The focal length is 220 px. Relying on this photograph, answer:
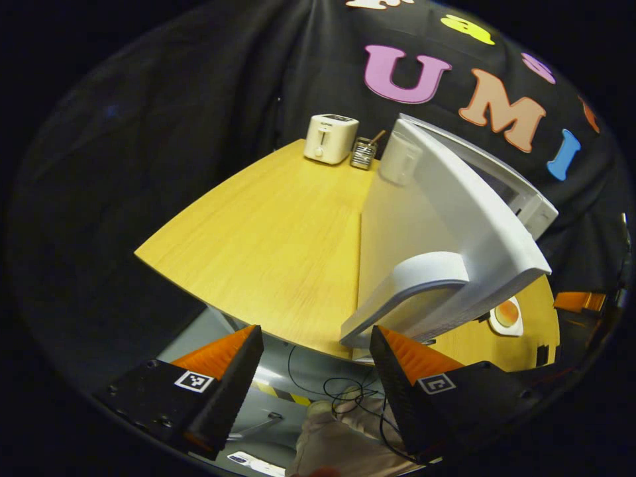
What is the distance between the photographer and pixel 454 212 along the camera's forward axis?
0.122 m

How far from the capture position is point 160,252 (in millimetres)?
276

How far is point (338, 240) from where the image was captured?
0.383 metres

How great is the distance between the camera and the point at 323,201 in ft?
1.529

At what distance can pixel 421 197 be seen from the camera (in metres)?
0.181

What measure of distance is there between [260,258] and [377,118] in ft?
2.410

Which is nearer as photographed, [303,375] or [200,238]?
[200,238]

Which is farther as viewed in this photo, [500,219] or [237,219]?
[237,219]

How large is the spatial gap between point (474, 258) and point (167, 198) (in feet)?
2.161

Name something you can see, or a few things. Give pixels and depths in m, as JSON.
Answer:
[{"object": "toaster", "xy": [330, 138], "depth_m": 0.548}]

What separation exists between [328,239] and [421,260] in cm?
27.4

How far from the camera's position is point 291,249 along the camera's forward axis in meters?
0.346

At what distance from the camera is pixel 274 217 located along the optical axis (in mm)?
394

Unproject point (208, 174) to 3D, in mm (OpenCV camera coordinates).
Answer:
(-353, -235, 589)

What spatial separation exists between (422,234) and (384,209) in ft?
0.429

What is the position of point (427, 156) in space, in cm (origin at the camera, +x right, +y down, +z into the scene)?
(10.8, -9.2, 17.5)

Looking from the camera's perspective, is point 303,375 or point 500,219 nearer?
point 500,219

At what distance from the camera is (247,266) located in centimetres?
30.2
